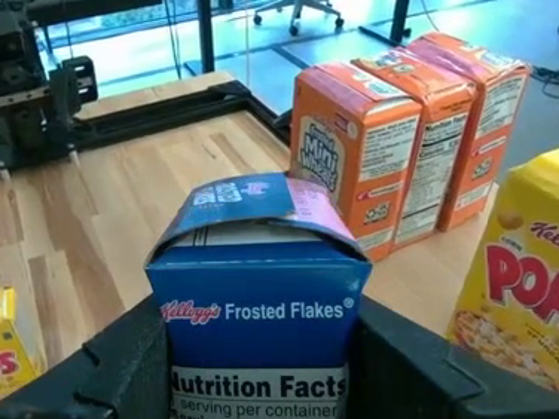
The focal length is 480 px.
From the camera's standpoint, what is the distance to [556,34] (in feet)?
11.992

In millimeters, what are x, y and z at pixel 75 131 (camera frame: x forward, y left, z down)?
(751, 333, -128)

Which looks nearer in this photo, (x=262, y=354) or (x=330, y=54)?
(x=262, y=354)

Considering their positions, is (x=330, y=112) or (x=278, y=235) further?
(x=330, y=112)

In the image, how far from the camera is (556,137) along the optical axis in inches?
103.81

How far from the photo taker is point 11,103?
1.698ft

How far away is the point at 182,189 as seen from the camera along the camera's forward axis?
677 millimetres

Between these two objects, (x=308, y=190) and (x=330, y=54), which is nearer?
(x=308, y=190)

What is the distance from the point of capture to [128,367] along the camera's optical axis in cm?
6.6

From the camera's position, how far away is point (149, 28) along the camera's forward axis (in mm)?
3703

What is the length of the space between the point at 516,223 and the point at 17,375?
0.367 m

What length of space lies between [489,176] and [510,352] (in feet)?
0.493

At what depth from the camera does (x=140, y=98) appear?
0.895 m

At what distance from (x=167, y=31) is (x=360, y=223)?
376.2cm

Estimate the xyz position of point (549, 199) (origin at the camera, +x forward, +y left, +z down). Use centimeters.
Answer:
(22.1, -11.3, -0.4)

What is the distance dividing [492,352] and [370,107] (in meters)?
0.148

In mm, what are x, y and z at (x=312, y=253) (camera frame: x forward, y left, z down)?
(86, -6, 8)

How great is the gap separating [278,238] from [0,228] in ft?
2.060

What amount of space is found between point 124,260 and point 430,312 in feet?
1.203

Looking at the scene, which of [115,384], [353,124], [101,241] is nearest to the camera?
[115,384]

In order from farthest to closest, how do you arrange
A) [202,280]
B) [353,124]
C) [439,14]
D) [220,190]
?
[439,14] > [353,124] > [220,190] > [202,280]

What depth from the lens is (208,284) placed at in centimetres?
8.4

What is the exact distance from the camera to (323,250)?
87mm
